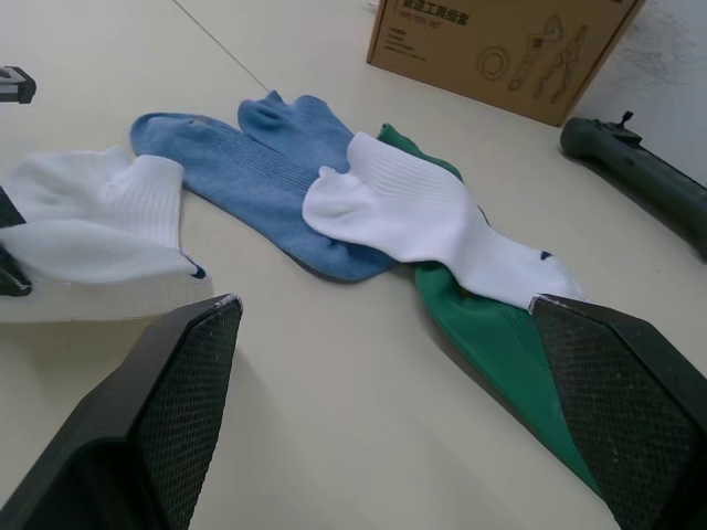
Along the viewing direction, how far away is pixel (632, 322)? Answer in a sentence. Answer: Pixel (632, 322) sits about 73 millimetres away.
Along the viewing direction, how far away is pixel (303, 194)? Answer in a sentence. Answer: Pixel (303, 194) sits about 297 millimetres away.
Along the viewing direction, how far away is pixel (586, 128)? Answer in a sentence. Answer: Pixel (586, 128) sits about 452 millimetres away.
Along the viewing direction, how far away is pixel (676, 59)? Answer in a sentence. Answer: Pixel (676, 59) sits about 494 millimetres away.
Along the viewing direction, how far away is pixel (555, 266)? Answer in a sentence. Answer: Pixel (555, 266) sits about 285 millimetres away.
